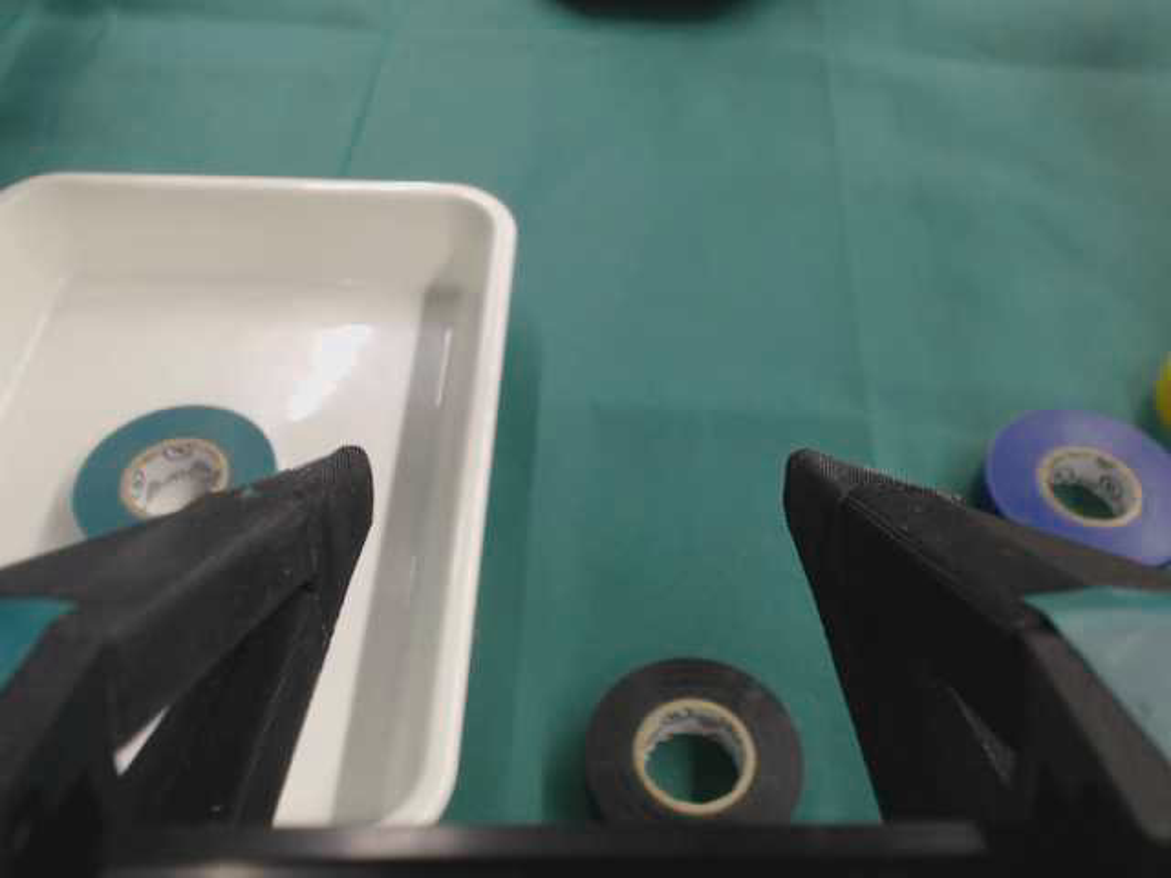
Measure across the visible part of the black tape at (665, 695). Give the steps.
Physical size ~ 6.6 cm
Edge pixels: (588, 740), (798, 740)
Size in the image = 798 - 588 = 210 px
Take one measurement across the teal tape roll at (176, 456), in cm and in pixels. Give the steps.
Physical size ~ 6.9 cm
Edge pixels: (73, 496), (256, 426)
Size in the image = sqrt((256 - 73)**2 + (496 - 426)**2) = 196 px
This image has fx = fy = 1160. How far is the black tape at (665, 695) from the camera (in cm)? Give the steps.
Distance from the camera = focal length * physical size / size in the image = 1160 * 6.6 / 210 = 36.5 cm
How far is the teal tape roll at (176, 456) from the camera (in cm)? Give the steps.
Distance from the camera = focal length * physical size / size in the image = 1160 * 6.9 / 196 = 40.8 cm
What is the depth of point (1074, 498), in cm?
44.7
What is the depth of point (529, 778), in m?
0.374
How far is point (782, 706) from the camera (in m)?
0.371
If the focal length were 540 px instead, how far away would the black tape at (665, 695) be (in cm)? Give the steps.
Distance from the camera = focal length * physical size / size in the image = 540 * 6.6 / 210 = 17.0 cm
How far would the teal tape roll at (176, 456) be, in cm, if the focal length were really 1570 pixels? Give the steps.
Distance from the camera = focal length * physical size / size in the image = 1570 * 6.9 / 196 = 55.3 cm
